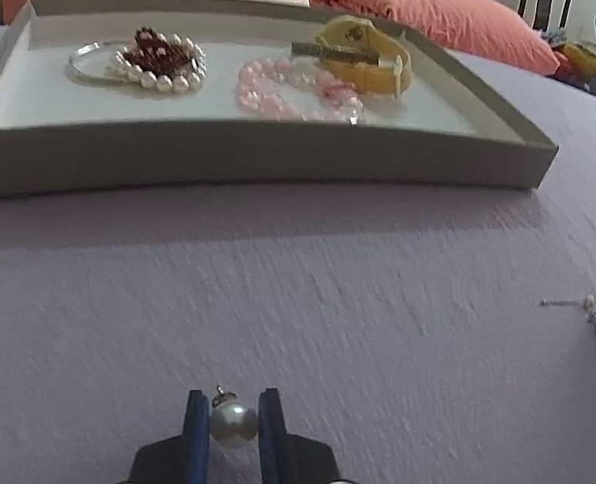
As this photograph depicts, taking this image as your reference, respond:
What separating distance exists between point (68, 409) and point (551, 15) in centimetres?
303.6

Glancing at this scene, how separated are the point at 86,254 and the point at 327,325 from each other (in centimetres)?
9.2

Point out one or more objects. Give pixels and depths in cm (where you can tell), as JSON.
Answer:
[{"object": "grey tray", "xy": [251, 170], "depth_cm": 20.6}, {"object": "pearl bracelet", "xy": [159, 63]}, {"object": "white pearl earring", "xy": [234, 425], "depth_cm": 11.6}, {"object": "yellow watch", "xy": [363, 47], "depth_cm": 34.2}]

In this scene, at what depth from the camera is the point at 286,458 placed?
0.08 m

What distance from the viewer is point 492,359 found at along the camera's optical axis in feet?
0.56

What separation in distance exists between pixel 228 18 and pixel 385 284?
26.7 cm

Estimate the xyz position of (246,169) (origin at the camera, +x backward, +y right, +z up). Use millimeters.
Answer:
(-205, -22, 32)

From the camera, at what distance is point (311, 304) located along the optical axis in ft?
0.56

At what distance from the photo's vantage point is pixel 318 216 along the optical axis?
0.21 meters

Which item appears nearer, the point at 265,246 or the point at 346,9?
the point at 265,246

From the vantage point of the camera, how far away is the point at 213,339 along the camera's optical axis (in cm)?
14.8

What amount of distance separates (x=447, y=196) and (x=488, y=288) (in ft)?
0.21

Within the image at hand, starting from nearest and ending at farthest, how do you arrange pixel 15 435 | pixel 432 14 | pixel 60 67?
pixel 15 435 → pixel 60 67 → pixel 432 14

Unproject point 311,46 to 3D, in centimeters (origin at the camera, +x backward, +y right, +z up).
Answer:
(-31.0, 1.3, 13.7)

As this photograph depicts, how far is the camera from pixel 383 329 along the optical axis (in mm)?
169

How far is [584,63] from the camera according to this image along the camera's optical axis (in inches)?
75.35

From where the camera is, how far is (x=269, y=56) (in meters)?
0.33

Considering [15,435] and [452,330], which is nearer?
[15,435]
